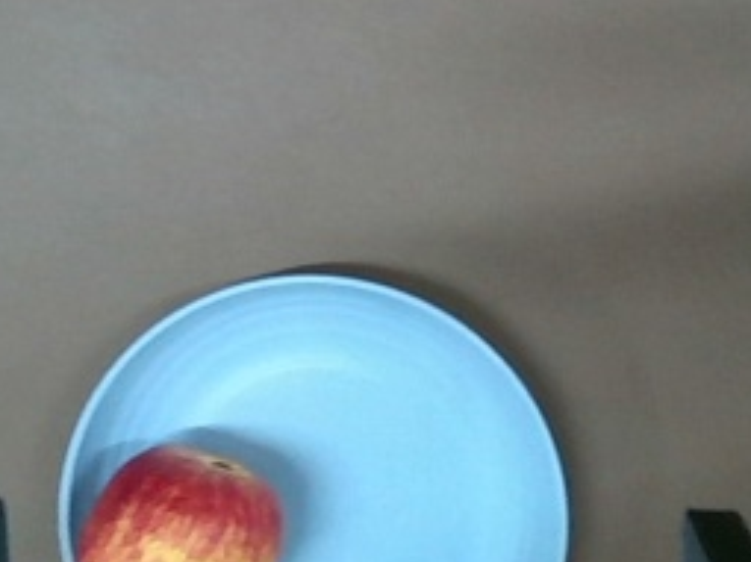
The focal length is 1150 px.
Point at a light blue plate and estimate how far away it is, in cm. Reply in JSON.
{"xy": [404, 454], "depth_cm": 46.2}
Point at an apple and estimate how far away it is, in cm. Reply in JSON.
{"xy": [178, 545], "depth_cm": 40.2}
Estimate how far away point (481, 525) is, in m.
0.461
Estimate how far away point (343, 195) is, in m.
0.461
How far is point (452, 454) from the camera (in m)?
0.461
